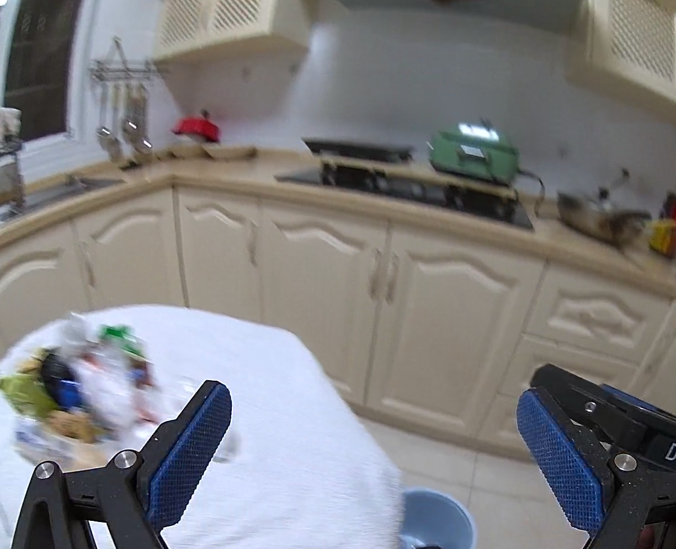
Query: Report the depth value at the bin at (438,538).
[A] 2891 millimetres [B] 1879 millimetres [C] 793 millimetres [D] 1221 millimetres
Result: [C] 793 millimetres
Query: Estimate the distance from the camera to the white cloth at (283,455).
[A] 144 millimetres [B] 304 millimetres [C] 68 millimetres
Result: [B] 304 millimetres
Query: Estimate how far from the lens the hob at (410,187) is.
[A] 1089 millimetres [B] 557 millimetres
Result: [A] 1089 millimetres
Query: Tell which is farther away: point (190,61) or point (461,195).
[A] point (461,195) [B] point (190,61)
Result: [B] point (190,61)
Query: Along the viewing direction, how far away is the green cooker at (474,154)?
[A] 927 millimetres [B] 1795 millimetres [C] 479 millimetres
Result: [A] 927 millimetres
